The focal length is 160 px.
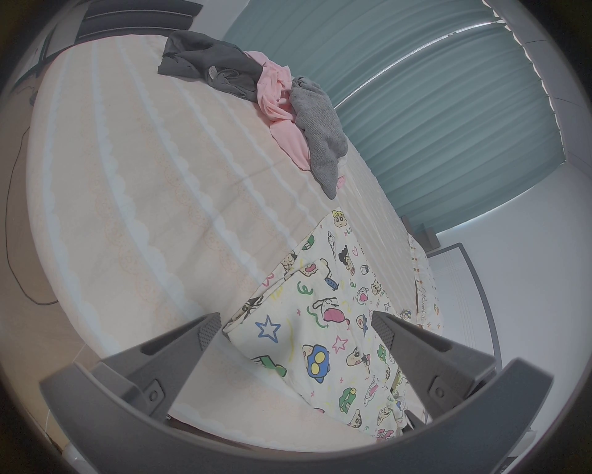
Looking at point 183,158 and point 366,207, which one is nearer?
point 183,158

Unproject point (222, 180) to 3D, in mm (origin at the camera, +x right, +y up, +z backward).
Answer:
(-95, 73, -191)

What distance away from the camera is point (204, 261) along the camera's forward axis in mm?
142

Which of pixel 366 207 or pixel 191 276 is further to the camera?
pixel 366 207

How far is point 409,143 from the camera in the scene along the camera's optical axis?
42.69 inches

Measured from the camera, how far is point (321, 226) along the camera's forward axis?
11.62 inches

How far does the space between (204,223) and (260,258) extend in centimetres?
7.6

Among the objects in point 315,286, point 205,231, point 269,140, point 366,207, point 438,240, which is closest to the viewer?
point 205,231

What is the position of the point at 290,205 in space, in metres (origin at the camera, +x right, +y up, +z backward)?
(-0.007, 0.053, -0.268)

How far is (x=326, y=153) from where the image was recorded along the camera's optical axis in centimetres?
33.5

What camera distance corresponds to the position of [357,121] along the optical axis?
1156 millimetres

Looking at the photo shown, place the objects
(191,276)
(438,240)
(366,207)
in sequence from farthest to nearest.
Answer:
1. (438,240)
2. (366,207)
3. (191,276)

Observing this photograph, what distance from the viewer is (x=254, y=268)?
0.581ft

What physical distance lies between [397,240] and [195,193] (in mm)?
953

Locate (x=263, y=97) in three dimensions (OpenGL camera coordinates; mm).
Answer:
(-68, 302, -276)

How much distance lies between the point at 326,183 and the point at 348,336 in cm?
31.9

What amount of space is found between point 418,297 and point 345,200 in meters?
0.710

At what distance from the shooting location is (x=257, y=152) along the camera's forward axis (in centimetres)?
26.5

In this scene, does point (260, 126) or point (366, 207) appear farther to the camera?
point (366, 207)

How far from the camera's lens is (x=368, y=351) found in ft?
0.863

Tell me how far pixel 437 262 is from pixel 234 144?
1.703 metres

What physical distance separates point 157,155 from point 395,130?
1.614 m

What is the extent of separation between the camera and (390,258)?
577 millimetres
